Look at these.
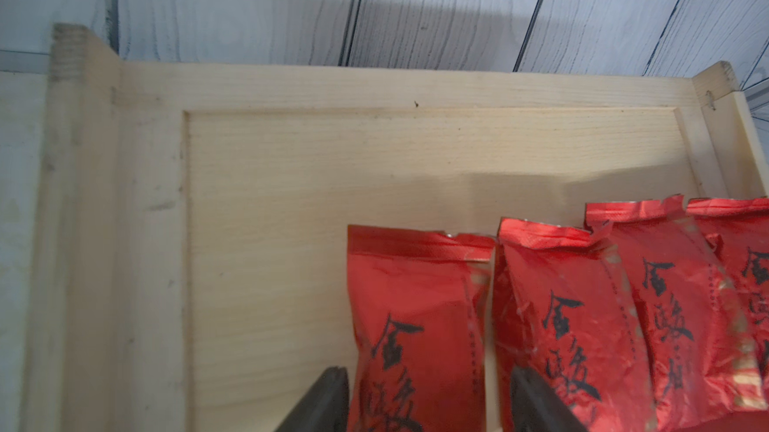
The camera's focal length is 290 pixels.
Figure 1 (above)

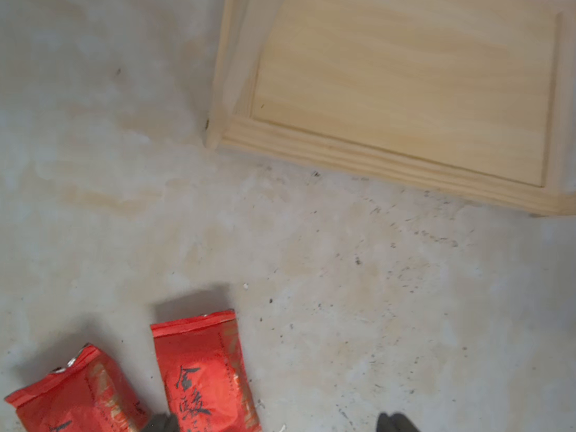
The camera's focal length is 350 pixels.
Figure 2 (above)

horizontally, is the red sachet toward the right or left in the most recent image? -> left
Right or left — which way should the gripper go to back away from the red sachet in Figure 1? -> left
